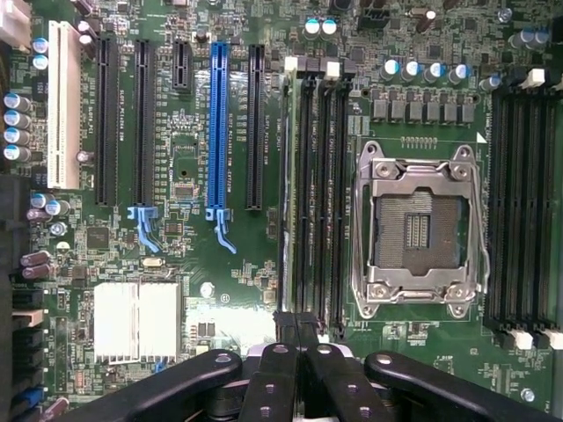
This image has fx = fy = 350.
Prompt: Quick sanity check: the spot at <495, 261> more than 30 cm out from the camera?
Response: No

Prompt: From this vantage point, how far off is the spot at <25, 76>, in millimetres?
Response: 189

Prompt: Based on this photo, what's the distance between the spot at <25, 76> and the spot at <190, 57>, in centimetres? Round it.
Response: 9

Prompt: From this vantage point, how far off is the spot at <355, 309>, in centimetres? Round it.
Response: 20

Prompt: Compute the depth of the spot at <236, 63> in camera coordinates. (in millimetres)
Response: 196

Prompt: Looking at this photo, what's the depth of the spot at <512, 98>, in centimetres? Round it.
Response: 20

